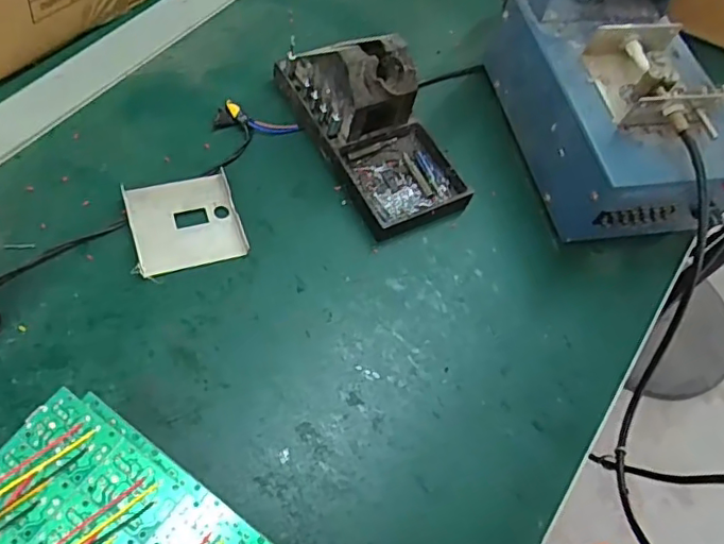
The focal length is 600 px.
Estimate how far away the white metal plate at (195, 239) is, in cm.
39.0
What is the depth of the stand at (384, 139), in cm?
41.7
